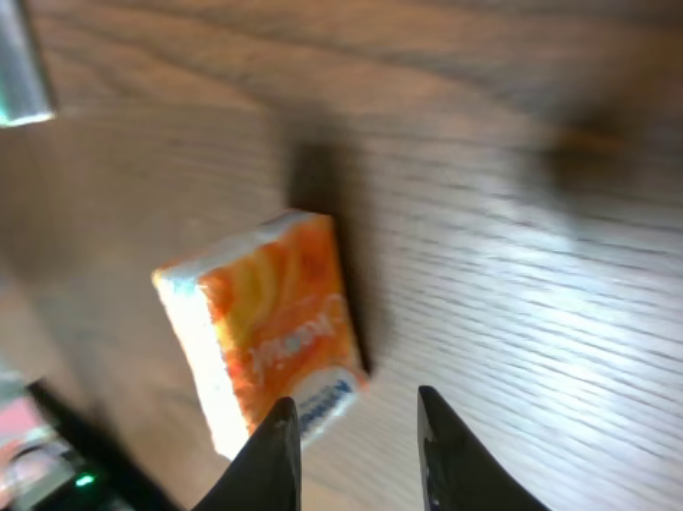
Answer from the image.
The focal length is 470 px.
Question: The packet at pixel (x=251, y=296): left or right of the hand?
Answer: left

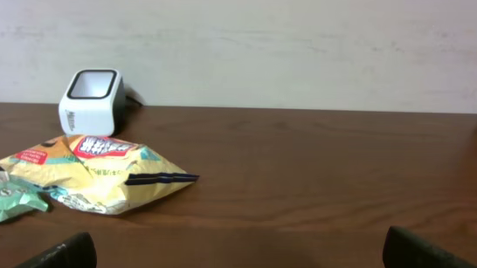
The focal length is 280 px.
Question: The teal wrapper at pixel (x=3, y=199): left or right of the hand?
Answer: left

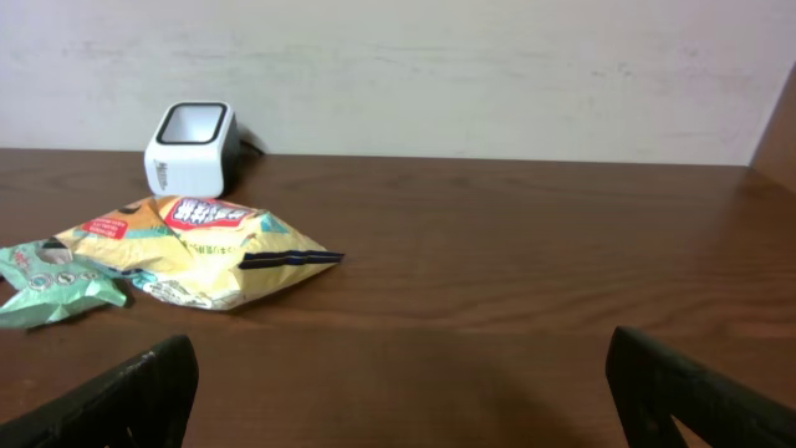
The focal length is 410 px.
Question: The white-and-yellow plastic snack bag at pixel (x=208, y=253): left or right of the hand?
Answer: left

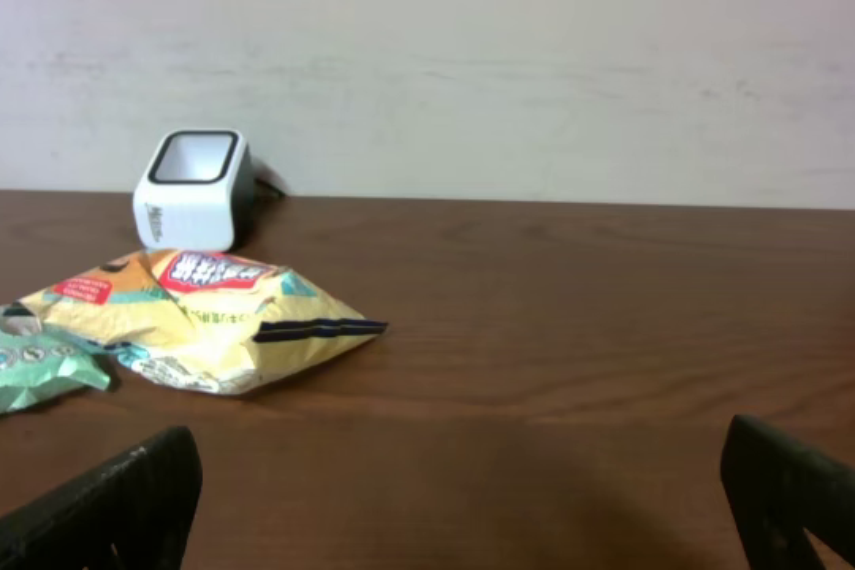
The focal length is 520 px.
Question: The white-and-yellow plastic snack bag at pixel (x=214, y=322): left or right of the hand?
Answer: left

